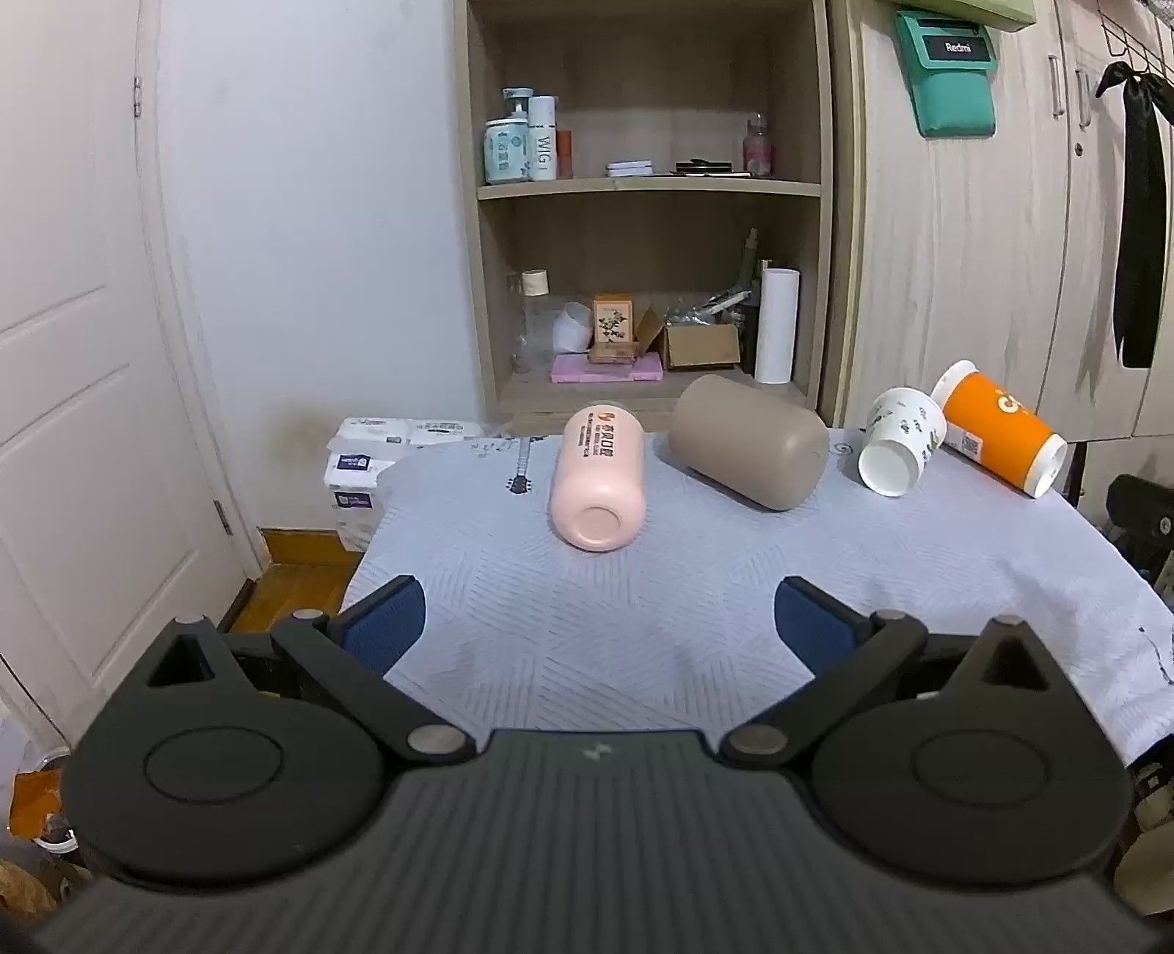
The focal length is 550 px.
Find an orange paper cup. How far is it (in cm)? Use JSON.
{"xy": [992, 428], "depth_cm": 38.8}
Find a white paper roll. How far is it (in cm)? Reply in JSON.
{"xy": [780, 282], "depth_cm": 74.3}
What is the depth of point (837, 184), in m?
0.614
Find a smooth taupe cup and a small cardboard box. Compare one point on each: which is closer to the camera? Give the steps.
Smooth taupe cup: at (760, 445), depth: about 35.9 cm
Small cardboard box: at (687, 346), depth: about 83.9 cm
Depths: 35.9 < 83.9
Answer: smooth taupe cup
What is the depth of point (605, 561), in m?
0.342
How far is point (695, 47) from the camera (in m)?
0.754
